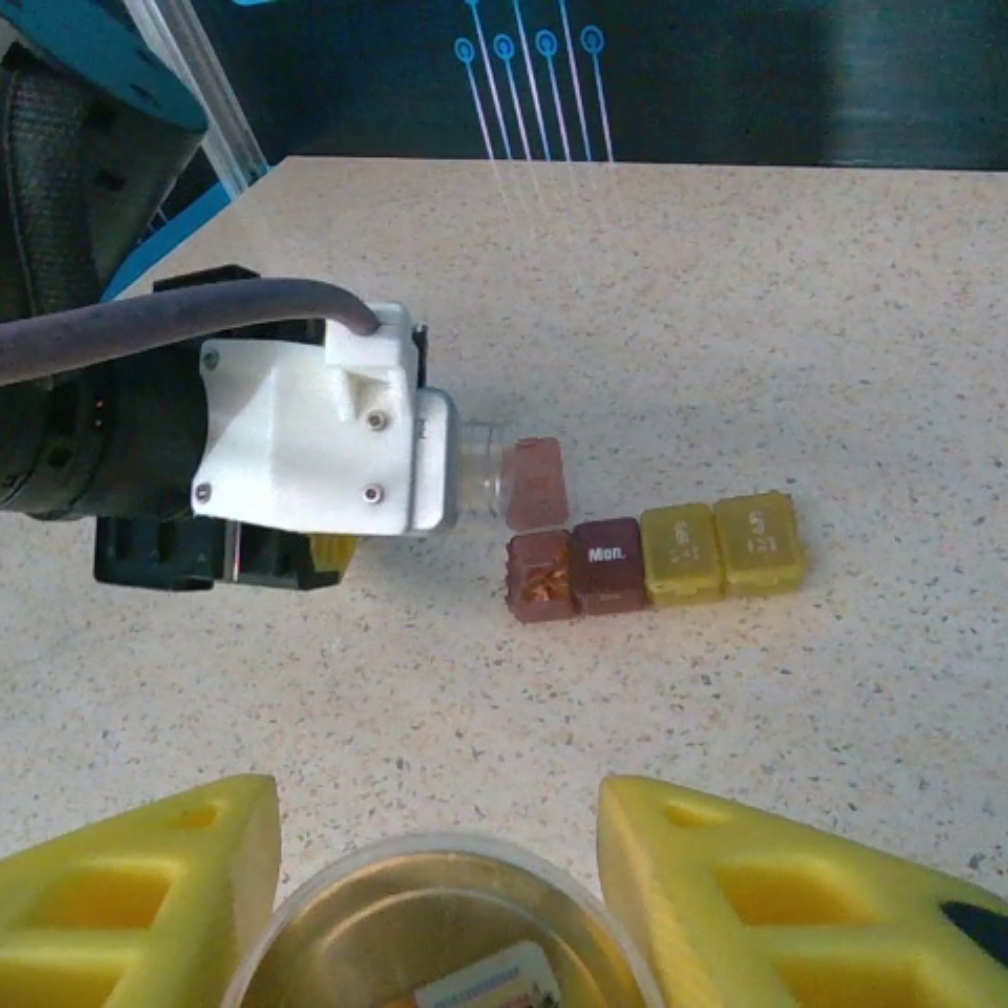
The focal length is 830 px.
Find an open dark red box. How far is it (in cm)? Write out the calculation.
Pixel: (536, 574)
Opposite edges: (535, 534), (543, 619)
Size in pixels = sqrt((543 - 535)**2 + (619 - 534)**2) = 85 px
Real size ~ 3.7 cm
Depth = focal length * real size / size in pixels = 830 * 3.7 / 85 = 36.1 cm
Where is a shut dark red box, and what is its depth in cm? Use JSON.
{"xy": [610, 563], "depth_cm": 33.3}
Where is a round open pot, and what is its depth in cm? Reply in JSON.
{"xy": [427, 933], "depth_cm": 7.5}
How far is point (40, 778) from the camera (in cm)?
38.6
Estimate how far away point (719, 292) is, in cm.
46.1
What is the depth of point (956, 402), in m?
0.358
